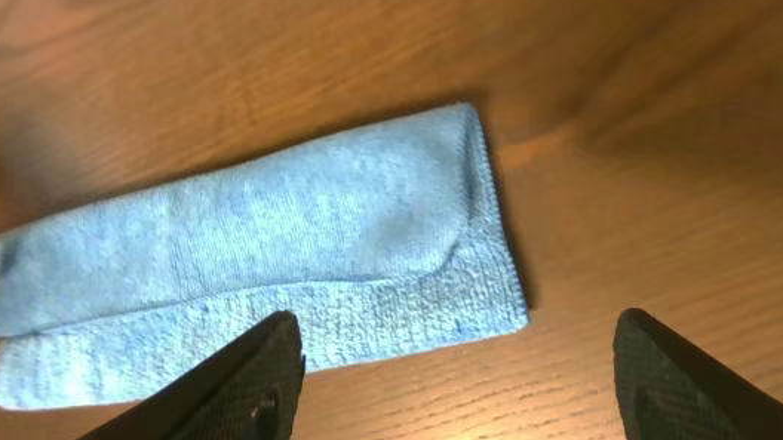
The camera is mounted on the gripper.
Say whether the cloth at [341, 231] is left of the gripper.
yep
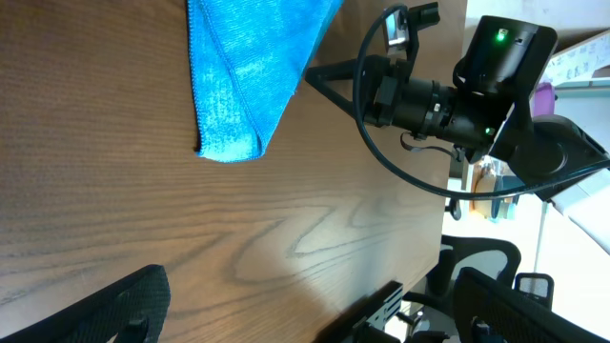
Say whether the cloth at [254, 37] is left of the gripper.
yep
